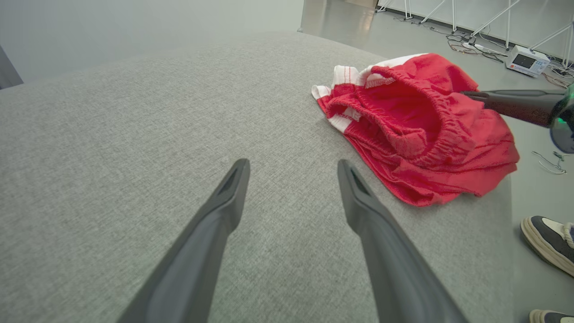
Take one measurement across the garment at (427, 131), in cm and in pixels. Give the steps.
Real size ≈ 14.2 cm
Edge pixels: (370, 66), (483, 194)
Size in the image = √((483 − 370)² + (194 − 66)²) = 171 px
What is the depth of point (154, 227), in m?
0.112
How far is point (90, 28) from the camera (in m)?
0.439
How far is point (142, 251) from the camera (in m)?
0.103
